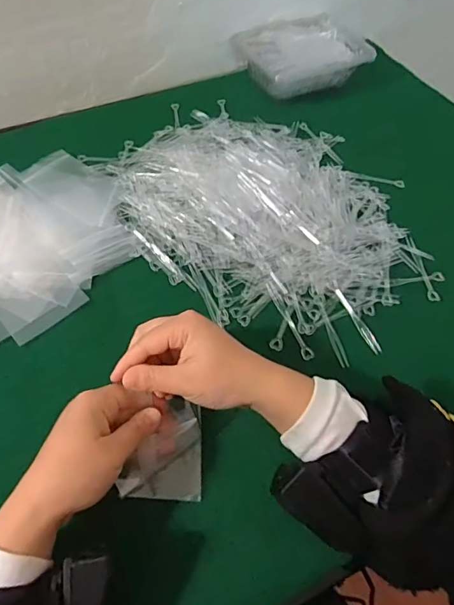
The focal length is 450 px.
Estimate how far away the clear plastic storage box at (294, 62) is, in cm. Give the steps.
Opposite edges: (250, 75), (372, 45)
Actual size: about 19.0 cm
Size in pixels = sqrt((372 - 250)^2 + (75 - 45)^2) = 126 px
Depth = focal length * actual size / size in pixels = 450 * 19.0 / 126 = 67.9 cm
